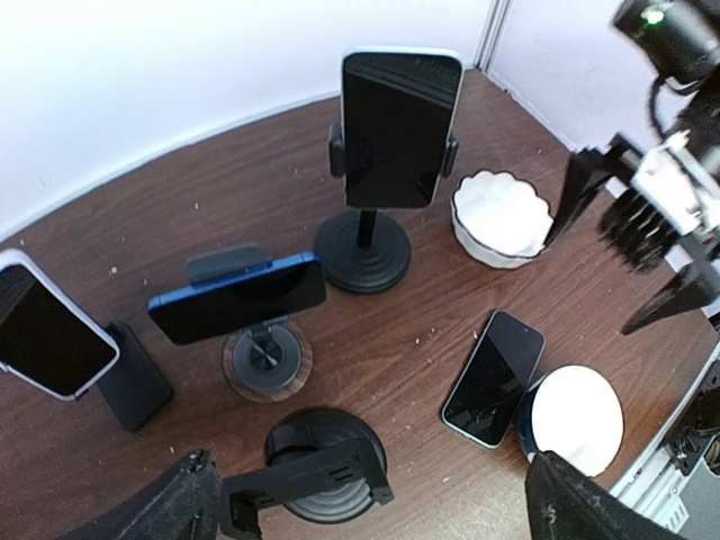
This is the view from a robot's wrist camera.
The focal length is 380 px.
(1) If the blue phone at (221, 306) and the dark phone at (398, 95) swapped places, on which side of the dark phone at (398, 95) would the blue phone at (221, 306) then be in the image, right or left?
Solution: right
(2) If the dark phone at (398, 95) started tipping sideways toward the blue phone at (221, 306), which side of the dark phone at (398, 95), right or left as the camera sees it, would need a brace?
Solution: left
